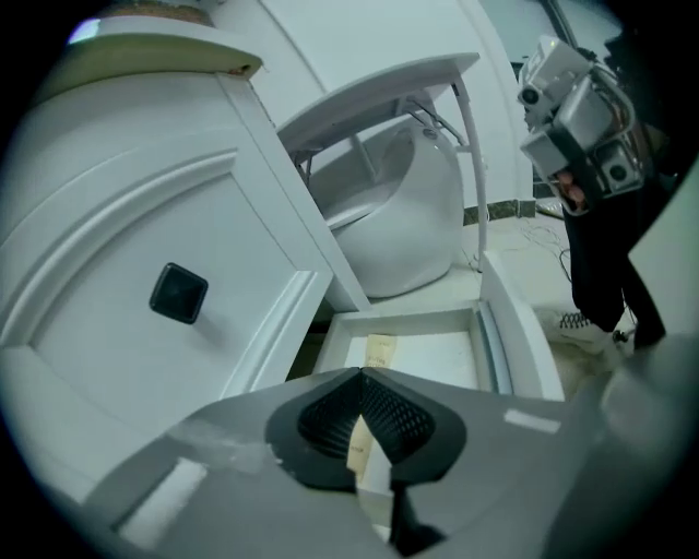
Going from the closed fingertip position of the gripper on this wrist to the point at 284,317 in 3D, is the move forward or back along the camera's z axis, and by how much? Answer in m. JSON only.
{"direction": "forward", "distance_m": 0.030}

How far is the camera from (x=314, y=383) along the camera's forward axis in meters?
0.082

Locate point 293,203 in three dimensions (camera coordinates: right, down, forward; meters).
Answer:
(-0.066, -0.088, 0.168)

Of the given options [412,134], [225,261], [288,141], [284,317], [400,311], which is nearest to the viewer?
[225,261]

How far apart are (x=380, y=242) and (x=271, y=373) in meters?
0.498

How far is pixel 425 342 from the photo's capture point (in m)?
0.247

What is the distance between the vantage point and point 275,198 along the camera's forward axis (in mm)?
146

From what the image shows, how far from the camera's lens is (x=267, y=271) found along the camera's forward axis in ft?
0.441

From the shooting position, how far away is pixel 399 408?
67 millimetres

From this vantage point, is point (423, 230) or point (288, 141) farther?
point (423, 230)

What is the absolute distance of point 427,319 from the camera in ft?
0.793

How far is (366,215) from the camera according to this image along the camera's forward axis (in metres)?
0.514

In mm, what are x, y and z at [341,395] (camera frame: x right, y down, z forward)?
(-6, 66, 83)

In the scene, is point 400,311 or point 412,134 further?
point 412,134

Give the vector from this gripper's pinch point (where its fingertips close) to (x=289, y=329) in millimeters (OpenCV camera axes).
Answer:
(-66, -9, 35)

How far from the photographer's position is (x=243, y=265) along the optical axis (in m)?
0.114

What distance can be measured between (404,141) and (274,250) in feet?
2.345

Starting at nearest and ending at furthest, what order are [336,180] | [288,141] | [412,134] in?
[288,141] < [412,134] < [336,180]

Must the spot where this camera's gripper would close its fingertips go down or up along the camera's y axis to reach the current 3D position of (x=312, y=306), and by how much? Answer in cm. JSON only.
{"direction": "up", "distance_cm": 2.6}

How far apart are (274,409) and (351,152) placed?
1067mm

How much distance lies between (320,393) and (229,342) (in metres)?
0.077

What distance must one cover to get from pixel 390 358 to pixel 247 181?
291mm

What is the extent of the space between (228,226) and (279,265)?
0.056 meters

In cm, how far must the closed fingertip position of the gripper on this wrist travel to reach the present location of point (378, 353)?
16.3

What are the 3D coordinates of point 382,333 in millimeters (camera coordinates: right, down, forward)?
(53, 91, 279)

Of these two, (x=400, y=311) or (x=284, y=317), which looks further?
(x=400, y=311)

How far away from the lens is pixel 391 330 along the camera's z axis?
271 mm
